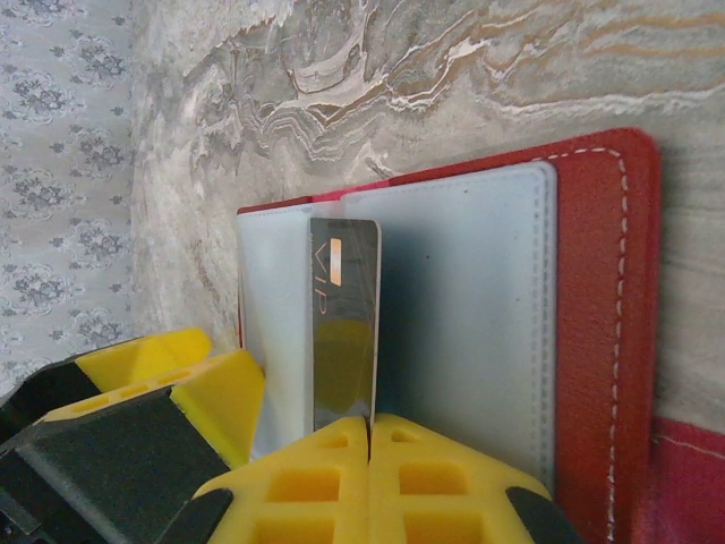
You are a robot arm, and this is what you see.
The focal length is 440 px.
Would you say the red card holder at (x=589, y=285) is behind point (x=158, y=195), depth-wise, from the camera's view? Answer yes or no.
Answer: No.
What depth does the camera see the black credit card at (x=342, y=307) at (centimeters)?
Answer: 10.0
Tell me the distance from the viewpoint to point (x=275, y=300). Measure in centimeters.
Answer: 15.2
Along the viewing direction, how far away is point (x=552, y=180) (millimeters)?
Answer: 72
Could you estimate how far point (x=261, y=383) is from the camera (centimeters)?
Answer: 15.9
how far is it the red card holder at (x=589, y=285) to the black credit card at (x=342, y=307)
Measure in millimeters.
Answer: 51
